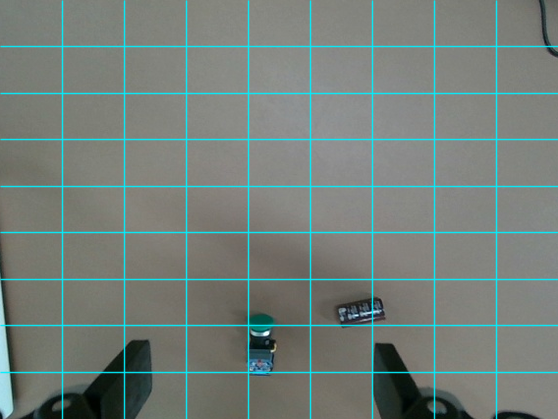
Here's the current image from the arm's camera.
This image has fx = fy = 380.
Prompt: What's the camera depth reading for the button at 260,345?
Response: ~525 millimeters.

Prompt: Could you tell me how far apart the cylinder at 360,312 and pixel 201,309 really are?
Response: ~225 millimeters.

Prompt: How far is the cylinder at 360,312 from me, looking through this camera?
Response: ~512 millimeters.

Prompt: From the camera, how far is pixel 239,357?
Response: ~554 millimeters.

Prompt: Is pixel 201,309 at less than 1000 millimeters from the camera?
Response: Yep.

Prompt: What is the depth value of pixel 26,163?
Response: ~545 millimeters.

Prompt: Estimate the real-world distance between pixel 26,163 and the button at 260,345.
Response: ~418 millimeters.

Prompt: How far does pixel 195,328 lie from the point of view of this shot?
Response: ~554 millimeters.

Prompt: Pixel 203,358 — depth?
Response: ~558 millimeters.

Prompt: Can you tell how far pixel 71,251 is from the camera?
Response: ~554 millimeters.

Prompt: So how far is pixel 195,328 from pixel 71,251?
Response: ~211 millimeters.

